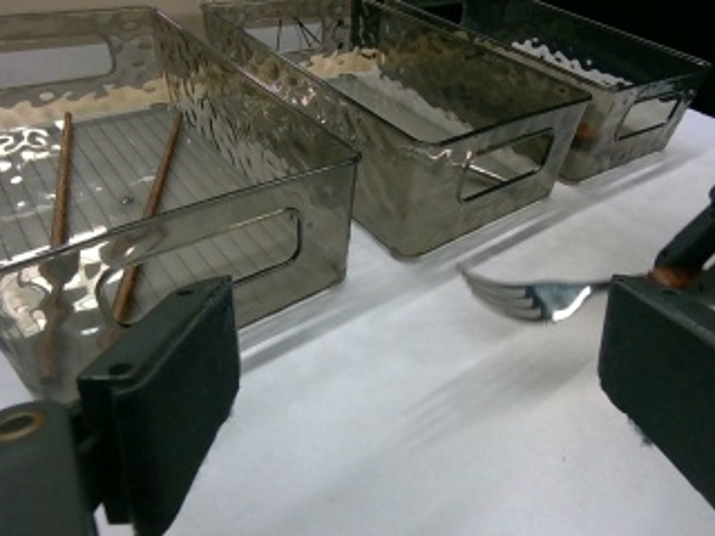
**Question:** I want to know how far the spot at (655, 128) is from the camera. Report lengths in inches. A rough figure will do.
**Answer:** ~15 inches

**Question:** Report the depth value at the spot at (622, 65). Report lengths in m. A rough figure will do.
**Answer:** ~0.44 metres

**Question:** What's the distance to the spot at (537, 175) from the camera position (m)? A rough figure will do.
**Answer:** ~0.32 metres

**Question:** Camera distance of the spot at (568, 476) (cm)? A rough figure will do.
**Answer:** ~19 centimetres

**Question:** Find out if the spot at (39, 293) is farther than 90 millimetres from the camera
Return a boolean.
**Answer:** true

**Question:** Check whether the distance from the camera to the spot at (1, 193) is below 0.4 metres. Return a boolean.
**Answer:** true

